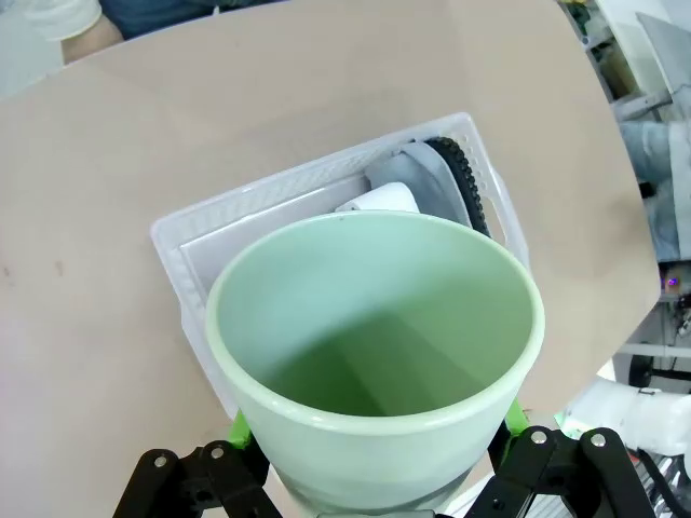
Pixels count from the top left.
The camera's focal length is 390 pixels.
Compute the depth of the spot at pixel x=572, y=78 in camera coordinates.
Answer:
The camera sees the spot at pixel x=572, y=78 at a depth of 548 mm.
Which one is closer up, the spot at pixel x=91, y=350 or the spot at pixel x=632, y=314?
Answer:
Between the spot at pixel x=632, y=314 and the spot at pixel x=91, y=350, the nearer to the camera turns out to be the spot at pixel x=91, y=350.
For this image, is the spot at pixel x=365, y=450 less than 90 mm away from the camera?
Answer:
yes
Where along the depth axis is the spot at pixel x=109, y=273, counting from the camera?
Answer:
Along the camera's viewing axis, the spot at pixel x=109, y=273 is 298 mm out.
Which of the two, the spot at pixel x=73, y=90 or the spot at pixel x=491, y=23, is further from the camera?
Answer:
From the camera's viewpoint, the farther of the spot at pixel x=73, y=90 and the spot at pixel x=491, y=23 is the spot at pixel x=491, y=23.
